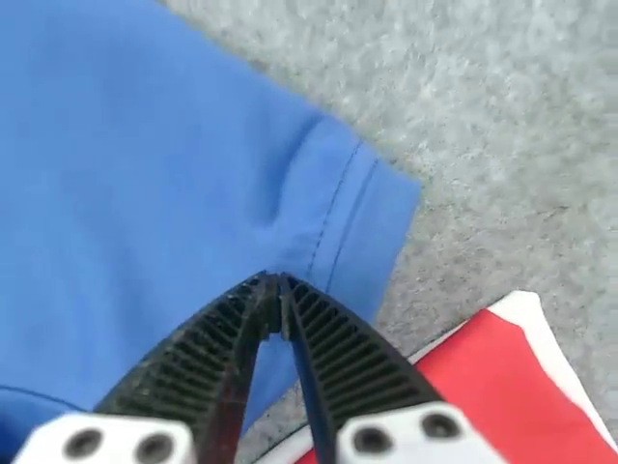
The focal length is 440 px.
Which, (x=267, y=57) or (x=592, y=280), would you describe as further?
(x=592, y=280)

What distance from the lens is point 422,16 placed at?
139 mm

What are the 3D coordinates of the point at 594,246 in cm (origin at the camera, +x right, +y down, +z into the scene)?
(11.2, 0.8, 17.0)

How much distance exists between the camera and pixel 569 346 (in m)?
0.181

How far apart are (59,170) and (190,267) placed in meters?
0.049

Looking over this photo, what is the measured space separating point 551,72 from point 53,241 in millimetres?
172

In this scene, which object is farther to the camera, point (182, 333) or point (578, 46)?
point (578, 46)

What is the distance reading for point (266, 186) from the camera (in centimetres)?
13.6

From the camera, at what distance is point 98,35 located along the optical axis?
0.127m

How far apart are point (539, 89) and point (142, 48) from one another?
129 mm

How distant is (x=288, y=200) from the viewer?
13.7cm

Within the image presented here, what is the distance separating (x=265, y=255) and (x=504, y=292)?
96mm

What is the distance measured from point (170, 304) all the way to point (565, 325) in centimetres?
15.4

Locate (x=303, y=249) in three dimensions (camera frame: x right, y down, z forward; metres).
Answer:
(0.000, 0.007, 0.137)

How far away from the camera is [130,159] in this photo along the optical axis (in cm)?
13.3

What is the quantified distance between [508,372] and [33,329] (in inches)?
6.13

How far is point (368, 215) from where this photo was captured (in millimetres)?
137

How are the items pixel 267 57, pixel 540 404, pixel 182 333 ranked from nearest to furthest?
pixel 182 333 → pixel 267 57 → pixel 540 404

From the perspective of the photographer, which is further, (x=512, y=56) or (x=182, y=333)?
(x=512, y=56)

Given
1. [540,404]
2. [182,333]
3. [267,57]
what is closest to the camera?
[182,333]

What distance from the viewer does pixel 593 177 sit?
162mm

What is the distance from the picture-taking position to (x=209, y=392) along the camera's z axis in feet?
0.283

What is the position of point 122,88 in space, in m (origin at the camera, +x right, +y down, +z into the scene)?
(-0.054, -0.041, 0.131)
